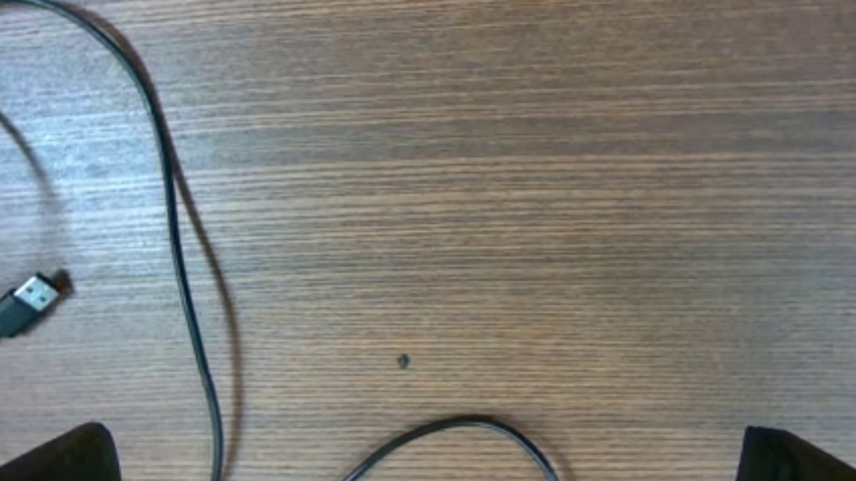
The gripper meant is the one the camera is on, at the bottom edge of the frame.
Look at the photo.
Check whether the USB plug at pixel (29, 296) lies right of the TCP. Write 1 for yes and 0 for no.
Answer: 0
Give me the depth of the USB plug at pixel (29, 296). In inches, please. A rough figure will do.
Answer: In this image, the depth of the USB plug at pixel (29, 296) is roughly 10 inches.
